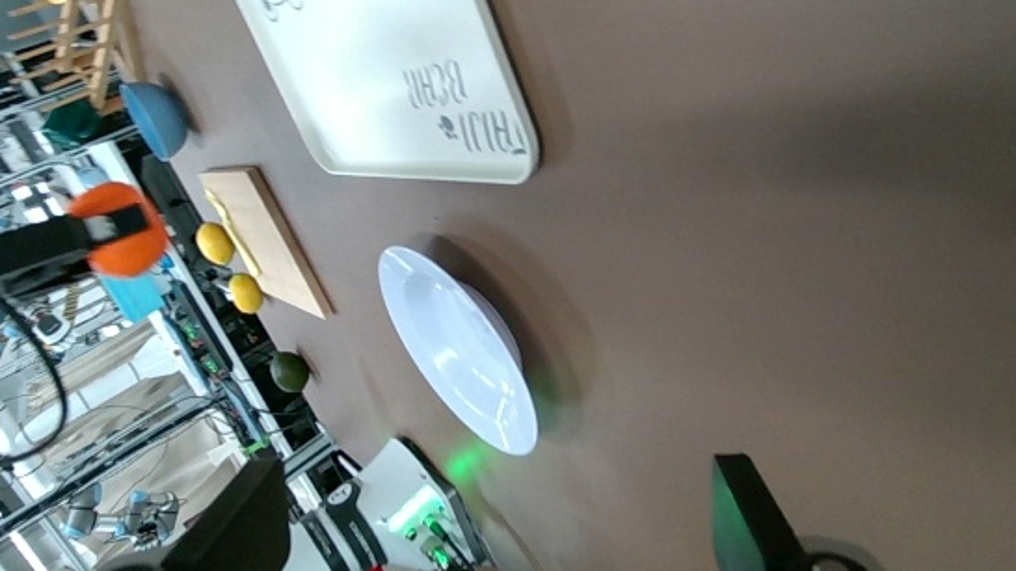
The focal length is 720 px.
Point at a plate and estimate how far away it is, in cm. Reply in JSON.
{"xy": [460, 345], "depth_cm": 69.3}
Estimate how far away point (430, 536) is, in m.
1.023
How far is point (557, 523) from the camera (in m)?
0.763
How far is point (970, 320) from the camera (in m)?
0.287
